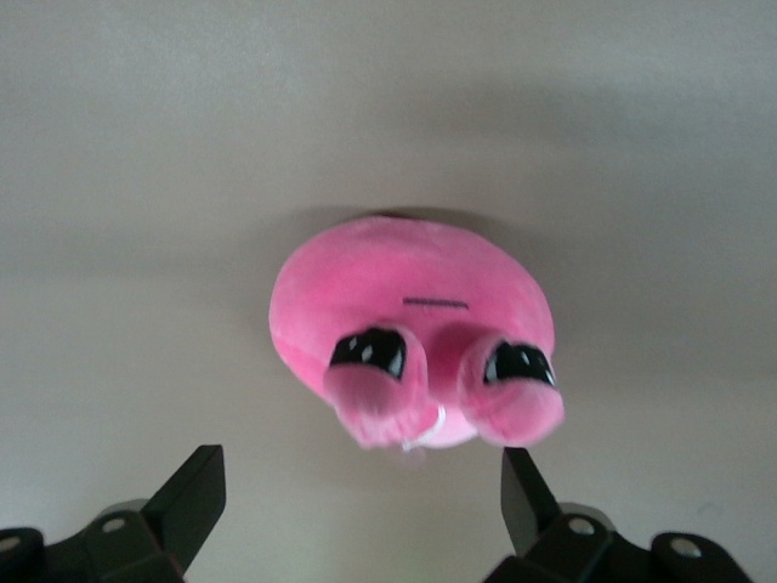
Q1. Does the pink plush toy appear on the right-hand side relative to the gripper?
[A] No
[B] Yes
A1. B

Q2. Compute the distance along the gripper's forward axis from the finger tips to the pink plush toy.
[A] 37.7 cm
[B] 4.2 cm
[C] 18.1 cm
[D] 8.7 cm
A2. D

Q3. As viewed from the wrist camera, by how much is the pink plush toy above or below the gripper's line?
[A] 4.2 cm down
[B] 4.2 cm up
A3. B

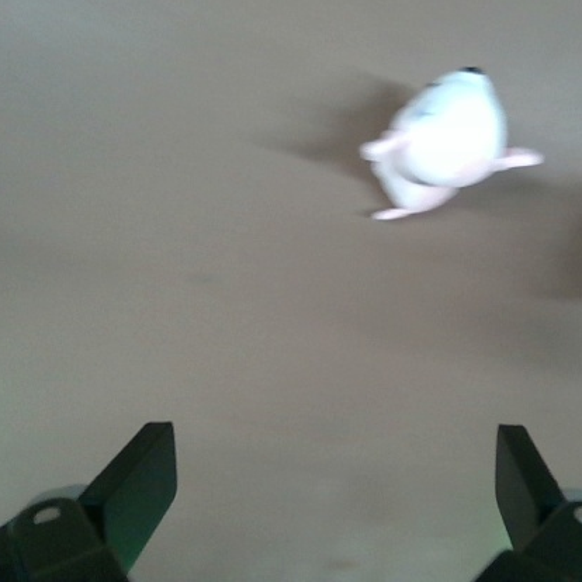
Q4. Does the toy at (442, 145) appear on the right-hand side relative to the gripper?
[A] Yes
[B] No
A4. A

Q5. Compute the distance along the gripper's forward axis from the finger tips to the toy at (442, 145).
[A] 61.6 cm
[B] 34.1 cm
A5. B

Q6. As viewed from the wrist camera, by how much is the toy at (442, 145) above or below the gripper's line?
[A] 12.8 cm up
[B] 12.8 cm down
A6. A

